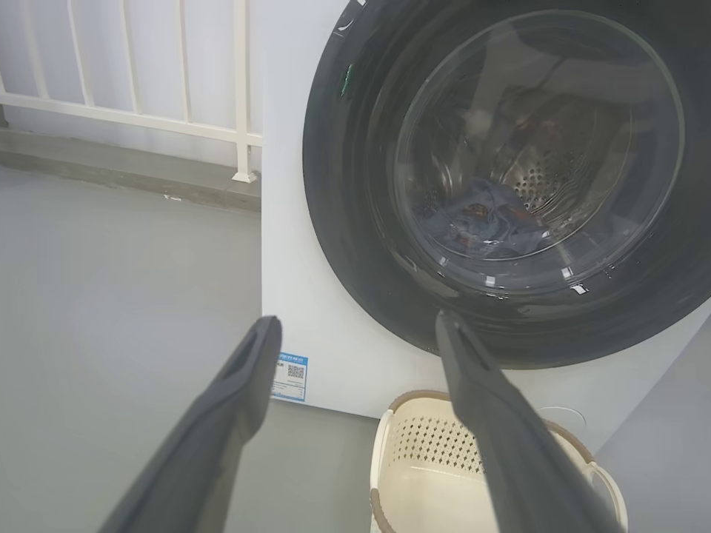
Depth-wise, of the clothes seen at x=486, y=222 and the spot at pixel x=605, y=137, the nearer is the spot at pixel x=605, y=137.
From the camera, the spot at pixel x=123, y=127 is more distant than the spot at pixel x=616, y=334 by ninety-five centimetres.
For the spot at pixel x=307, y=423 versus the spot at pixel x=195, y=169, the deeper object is the spot at pixel x=195, y=169.
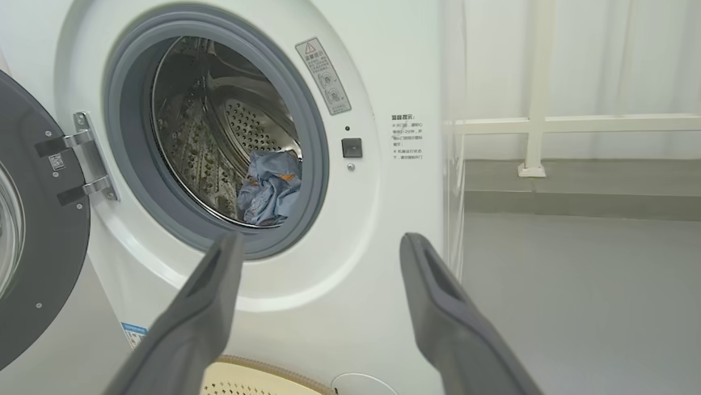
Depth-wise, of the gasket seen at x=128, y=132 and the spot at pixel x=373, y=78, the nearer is the spot at pixel x=373, y=78.
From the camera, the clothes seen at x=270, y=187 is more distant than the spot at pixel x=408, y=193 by nineteen centimetres.
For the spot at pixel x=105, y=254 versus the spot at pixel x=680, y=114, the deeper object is the spot at pixel x=680, y=114.
